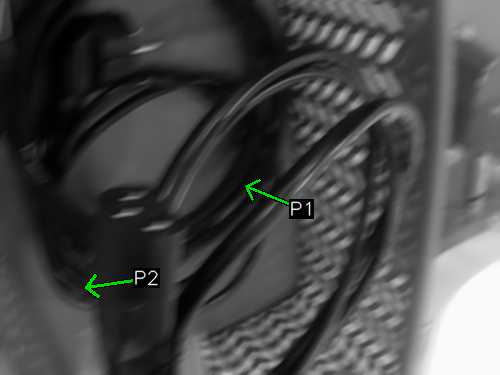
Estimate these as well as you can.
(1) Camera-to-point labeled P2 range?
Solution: Approx. 0.295 meters.
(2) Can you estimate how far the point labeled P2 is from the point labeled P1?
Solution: Approx. 0.114 meters.
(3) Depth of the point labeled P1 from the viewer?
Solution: Approx. 0.330 meters.
